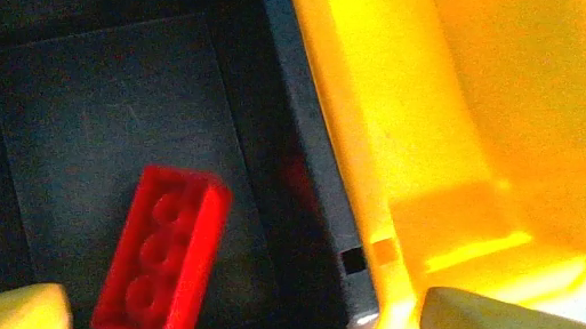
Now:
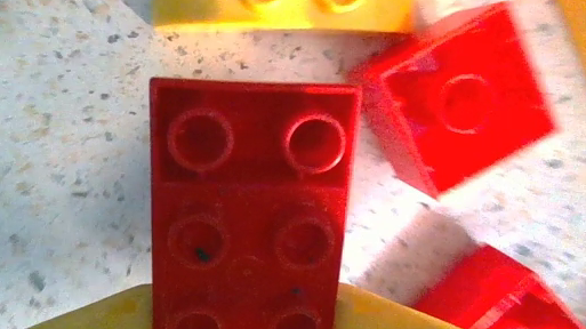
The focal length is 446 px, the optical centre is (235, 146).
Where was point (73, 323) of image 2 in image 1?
on the gripper
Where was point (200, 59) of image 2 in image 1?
out of view
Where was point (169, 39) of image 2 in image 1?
out of view
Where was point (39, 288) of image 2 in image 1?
out of view
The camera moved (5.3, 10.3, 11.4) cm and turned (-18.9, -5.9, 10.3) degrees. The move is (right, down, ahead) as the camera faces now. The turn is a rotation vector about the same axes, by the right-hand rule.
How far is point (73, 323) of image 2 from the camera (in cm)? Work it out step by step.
Match in image 1: it moves with the camera, so can't triangulate
Estimated depth ≈ 7.2 cm
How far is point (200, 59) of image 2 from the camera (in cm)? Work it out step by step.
Match in image 1: out of view, so can't triangulate
Estimated depth ≈ 11.1 cm
